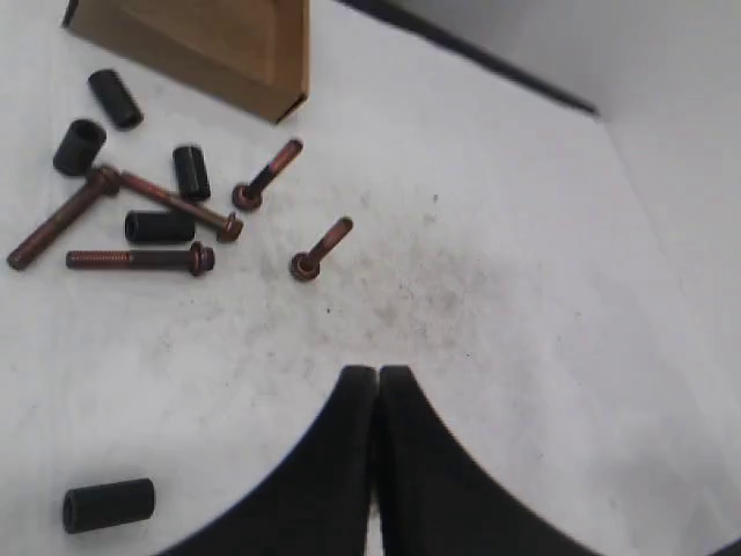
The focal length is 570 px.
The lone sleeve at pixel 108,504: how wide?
17 millimetres
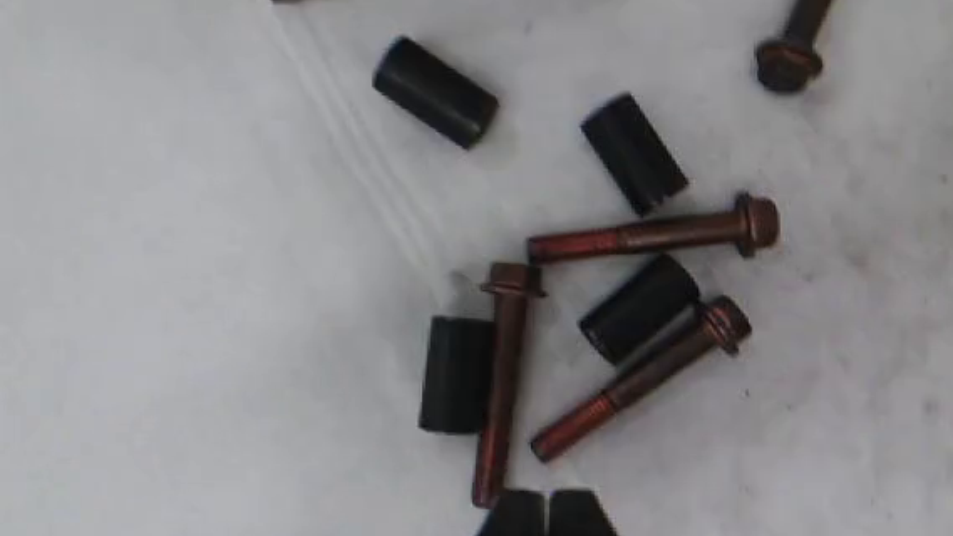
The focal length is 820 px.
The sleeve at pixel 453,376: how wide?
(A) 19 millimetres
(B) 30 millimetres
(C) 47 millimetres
A
